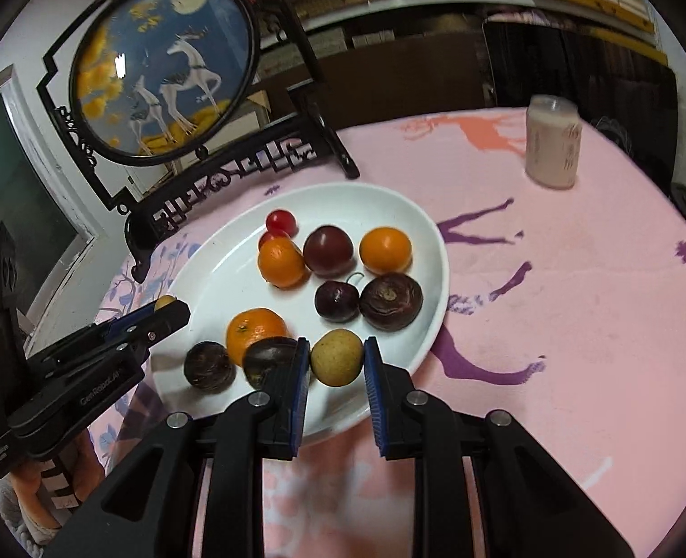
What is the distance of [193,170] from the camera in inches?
13.69

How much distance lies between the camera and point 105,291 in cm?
90.6

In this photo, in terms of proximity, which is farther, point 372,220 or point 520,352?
point 372,220

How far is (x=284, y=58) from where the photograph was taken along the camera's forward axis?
817 millimetres

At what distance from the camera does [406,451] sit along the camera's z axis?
6.2cm

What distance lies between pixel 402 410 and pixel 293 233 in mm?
227

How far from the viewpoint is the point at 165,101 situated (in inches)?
10.42

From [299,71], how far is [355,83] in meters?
0.222

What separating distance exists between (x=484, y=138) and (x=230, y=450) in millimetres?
421

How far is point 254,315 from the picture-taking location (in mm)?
175

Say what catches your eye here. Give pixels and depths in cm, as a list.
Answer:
- pale can (552, 142): 18.5 cm
- dark oval fruit (266, 356): 14.5 cm
- dark cherry (336, 301): 17.8 cm
- pink tablecloth (568, 297): 14.8 cm
- wrinkled brown fruit (391, 301): 16.7 cm

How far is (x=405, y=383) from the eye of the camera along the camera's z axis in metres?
0.085

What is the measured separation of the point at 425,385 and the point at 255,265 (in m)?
0.197

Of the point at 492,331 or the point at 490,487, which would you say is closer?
the point at 490,487

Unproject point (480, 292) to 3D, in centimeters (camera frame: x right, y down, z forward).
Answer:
(9.8, 0.9, 17.9)

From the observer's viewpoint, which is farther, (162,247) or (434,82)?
(434,82)

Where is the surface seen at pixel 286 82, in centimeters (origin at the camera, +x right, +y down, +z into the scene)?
(-21.6, -76.4, 86.2)

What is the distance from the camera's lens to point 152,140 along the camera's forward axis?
293mm
